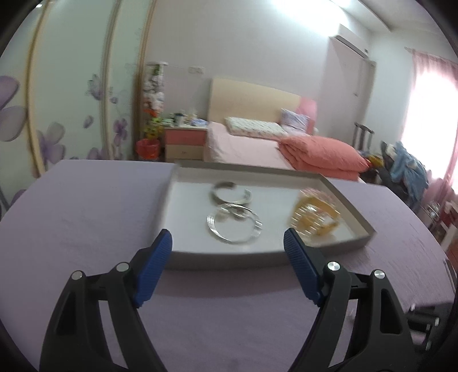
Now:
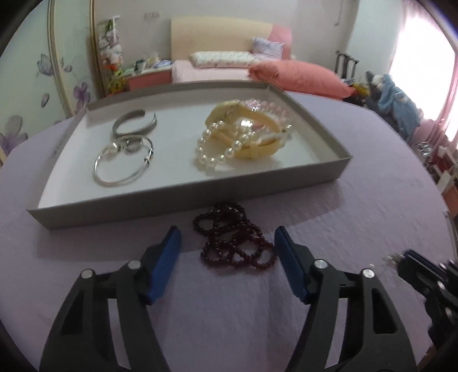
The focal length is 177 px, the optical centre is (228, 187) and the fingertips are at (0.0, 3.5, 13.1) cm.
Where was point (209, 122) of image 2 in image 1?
[296, 207]
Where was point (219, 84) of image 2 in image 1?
[285, 172]
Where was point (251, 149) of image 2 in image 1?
[324, 229]
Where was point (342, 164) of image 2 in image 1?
[369, 237]
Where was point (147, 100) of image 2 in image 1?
[231, 174]
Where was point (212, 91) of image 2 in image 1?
[280, 177]
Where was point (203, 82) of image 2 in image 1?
[275, 168]
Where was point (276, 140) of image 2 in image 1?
[336, 223]
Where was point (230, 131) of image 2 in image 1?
[310, 215]
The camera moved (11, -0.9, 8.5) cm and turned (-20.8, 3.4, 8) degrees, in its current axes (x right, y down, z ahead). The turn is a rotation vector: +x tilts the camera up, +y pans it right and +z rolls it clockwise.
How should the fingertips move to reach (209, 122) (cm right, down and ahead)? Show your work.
Match in image 1: (296, 207)
Lens distortion: too large to triangulate
Depth ~ 17.8 cm
Right of the camera ~ -2.0 cm
Down from the camera ~ -6.9 cm
From the fingertips = (right, down, depth) - fingertips = (-2.0, -6.9, 17.8) - (0.0, 3.5, 13.1) = (-2.0, -10.4, 4.7) cm
Between the fingers? no
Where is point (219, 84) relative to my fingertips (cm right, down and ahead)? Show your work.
Match in image 1: (285, 172)
Lens distortion: too large to triangulate
Depth ~ 25.6 cm
Right of the camera ~ -1.4 cm
Down from the camera ~ -16.9 cm
From the fingertips = (right, down, depth) - fingertips = (-1.4, -16.9, 25.6) - (0.0, 3.5, 13.1) = (-1.4, -20.4, 12.5) cm
Between the fingers? no
